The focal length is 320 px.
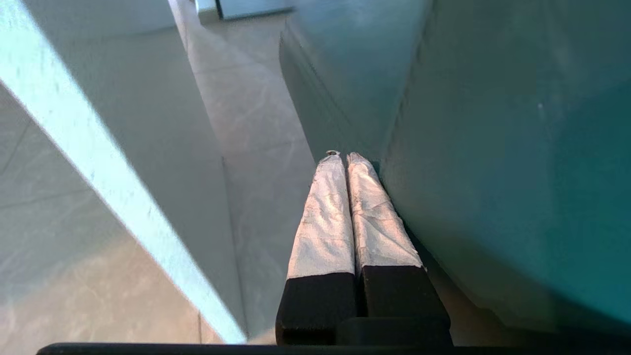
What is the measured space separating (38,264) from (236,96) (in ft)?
2.686

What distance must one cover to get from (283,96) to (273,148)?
0.956 ft

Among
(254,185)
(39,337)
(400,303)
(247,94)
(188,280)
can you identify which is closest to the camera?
(400,303)

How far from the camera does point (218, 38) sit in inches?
62.69

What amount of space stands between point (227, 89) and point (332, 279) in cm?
133.1

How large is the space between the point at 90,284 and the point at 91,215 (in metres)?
0.234

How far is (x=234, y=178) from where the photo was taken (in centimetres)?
98.6

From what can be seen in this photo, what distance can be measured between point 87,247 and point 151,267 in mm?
206

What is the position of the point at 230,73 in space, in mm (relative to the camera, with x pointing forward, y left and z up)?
(1380, 368, 468)

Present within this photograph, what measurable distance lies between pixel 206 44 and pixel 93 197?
95.0 centimetres

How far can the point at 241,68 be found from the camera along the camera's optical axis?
141.0cm

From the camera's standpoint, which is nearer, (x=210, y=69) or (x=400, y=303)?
(x=400, y=303)

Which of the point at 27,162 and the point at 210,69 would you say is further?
the point at 210,69

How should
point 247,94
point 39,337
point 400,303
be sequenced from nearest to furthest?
1. point 400,303
2. point 39,337
3. point 247,94

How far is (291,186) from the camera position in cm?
95.8

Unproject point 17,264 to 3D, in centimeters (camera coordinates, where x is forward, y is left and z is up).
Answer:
(80.8, 76.2, -21.1)

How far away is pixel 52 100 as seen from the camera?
21.1cm

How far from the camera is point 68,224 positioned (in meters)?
0.893

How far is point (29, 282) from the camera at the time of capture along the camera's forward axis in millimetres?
774

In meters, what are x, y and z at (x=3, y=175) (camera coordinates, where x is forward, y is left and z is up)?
(1.022, 1.009, 0.021)

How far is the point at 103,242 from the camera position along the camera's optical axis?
2.792ft

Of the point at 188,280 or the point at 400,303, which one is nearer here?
the point at 400,303

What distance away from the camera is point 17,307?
732 mm
